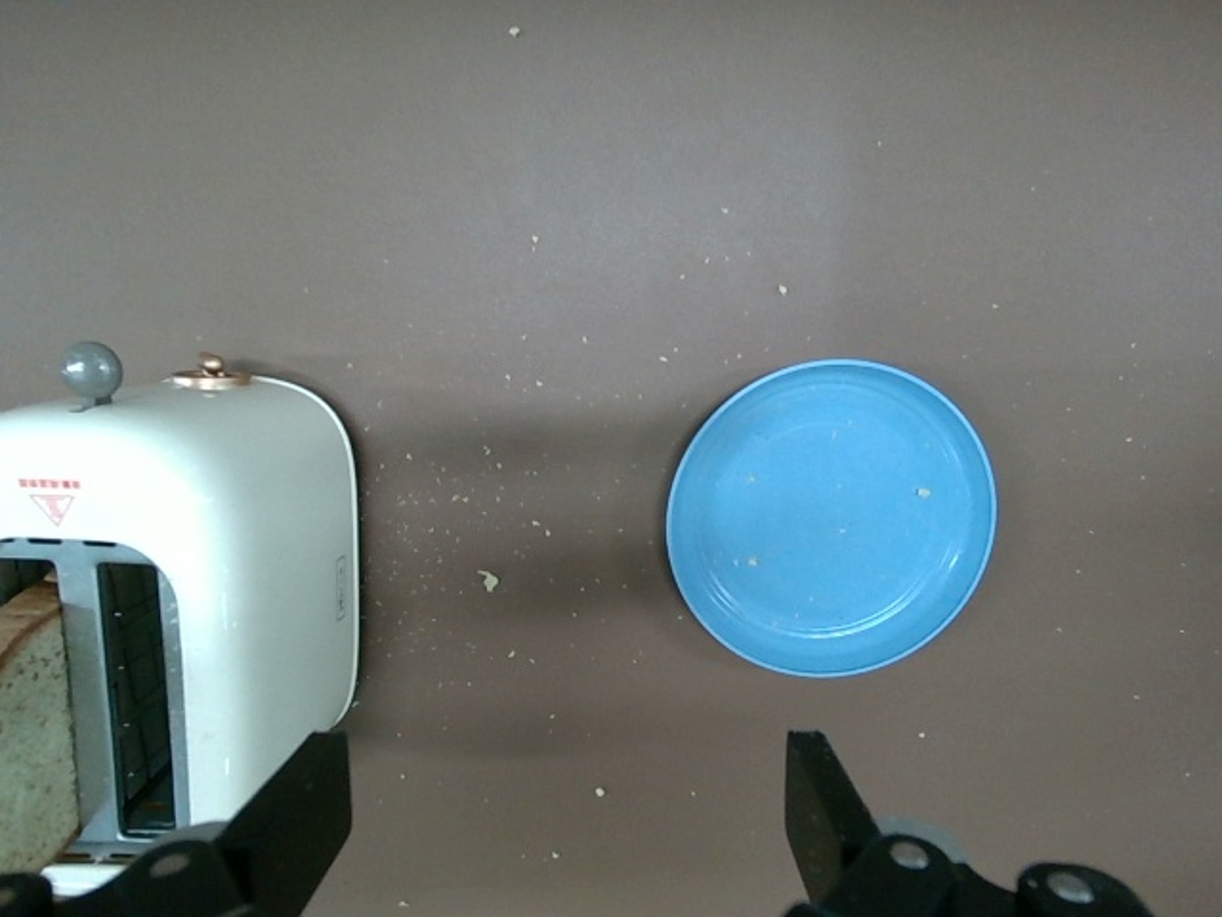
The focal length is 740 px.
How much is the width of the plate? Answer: about 200 mm
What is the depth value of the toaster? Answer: about 296 mm
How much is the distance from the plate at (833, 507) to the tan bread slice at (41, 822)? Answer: about 421 mm
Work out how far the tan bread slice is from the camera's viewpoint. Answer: about 301 mm
